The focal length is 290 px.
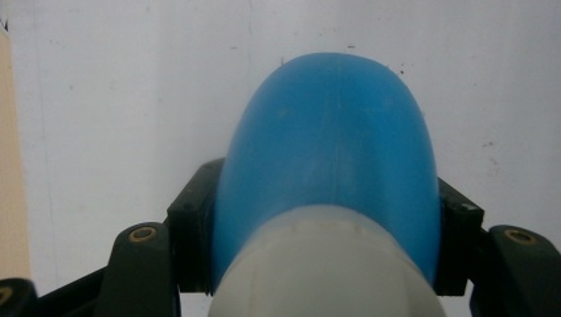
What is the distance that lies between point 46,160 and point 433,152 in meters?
0.315

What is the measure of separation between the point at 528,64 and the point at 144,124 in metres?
0.288

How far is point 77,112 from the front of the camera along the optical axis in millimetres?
238

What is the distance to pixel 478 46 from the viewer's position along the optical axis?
0.659 feet

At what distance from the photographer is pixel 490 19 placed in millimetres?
198

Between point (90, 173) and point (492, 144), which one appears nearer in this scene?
point (492, 144)

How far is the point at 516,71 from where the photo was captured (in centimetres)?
20.0

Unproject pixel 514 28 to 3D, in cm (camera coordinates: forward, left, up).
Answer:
(19.7, -16.2, 9.1)

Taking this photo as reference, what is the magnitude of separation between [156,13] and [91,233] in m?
0.193

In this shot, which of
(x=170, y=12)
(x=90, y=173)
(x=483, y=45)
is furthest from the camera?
(x=90, y=173)

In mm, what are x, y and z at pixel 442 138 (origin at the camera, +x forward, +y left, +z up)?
(210, -119, 15)

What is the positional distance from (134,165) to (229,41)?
0.420 feet

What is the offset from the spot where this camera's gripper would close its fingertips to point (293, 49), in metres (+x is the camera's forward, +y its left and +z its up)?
(0.101, 0.000, 0.089)

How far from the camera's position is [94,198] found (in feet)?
0.805

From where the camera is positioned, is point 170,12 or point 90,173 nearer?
point 170,12

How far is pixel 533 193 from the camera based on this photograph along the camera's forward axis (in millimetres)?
208

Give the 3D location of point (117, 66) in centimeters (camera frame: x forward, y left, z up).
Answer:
(23.0, 13.2, 7.5)

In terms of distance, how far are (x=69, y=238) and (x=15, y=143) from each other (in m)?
0.104

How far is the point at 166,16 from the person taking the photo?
0.728ft

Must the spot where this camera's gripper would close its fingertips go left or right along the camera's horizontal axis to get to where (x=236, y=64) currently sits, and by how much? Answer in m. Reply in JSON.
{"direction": "left", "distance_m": 0.044}

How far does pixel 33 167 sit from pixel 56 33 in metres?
0.115

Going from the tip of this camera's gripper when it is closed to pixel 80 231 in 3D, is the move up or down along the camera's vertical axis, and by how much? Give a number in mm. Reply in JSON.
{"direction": "down", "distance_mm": 57}

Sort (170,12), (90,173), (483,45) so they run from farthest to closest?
1. (90,173)
2. (170,12)
3. (483,45)

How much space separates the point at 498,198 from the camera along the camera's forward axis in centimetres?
21.0

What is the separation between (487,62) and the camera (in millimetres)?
201

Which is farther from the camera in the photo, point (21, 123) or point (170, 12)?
point (21, 123)

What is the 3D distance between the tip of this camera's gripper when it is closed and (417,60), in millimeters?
151
